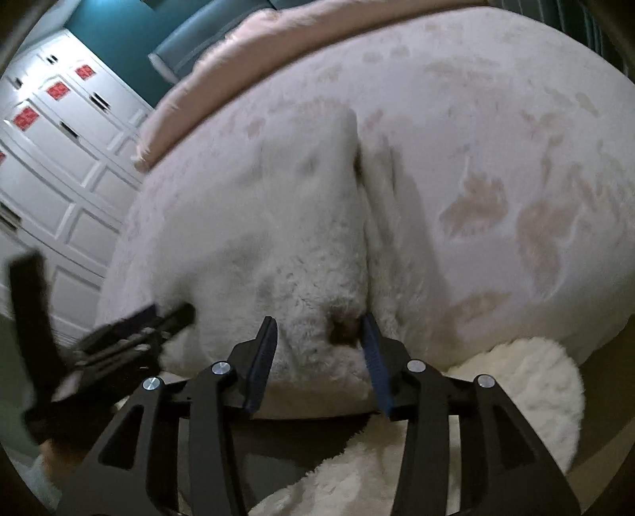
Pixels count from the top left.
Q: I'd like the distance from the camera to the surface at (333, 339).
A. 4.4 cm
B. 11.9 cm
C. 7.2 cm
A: B.
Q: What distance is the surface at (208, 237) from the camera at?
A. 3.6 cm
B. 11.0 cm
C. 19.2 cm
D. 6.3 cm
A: C.
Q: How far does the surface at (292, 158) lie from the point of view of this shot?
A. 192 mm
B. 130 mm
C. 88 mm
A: A.
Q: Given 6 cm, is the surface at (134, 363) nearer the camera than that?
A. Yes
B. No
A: B.
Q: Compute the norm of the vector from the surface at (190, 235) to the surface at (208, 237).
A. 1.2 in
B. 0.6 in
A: A.
